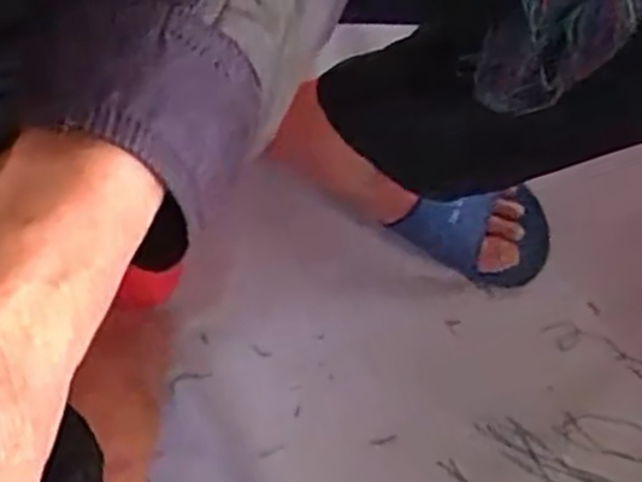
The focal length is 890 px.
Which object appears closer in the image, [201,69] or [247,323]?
[201,69]

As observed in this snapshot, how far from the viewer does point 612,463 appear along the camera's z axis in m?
0.726

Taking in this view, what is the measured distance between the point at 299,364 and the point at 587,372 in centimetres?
25.3

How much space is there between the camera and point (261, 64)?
0.860 ft

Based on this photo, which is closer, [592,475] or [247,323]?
[592,475]

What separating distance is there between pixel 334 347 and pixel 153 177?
582mm

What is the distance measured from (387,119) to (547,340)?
11.24 inches

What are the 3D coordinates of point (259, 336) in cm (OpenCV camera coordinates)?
(-5.7, 8.6, 81.2)

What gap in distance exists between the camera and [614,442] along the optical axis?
2.449 ft

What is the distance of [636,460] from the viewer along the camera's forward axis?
27.85 inches

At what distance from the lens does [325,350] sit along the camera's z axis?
31.42 inches

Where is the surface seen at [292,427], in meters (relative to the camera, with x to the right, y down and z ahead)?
(-0.027, 0.164, 0.796)

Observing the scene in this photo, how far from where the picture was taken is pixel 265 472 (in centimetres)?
78.8

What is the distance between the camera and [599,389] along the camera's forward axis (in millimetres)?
802

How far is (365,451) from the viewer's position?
0.776 m

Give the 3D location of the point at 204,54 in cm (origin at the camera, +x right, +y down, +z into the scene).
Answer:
(-3.3, -5.2, 24.4)

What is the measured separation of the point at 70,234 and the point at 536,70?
27.6 centimetres

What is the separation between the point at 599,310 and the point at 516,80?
43.4 cm

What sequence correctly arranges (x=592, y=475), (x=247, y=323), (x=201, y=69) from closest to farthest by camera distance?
(x=201, y=69)
(x=592, y=475)
(x=247, y=323)

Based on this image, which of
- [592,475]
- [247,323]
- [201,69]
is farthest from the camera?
[247,323]

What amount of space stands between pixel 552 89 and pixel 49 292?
11.56 inches

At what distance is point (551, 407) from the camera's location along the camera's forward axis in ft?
2.639
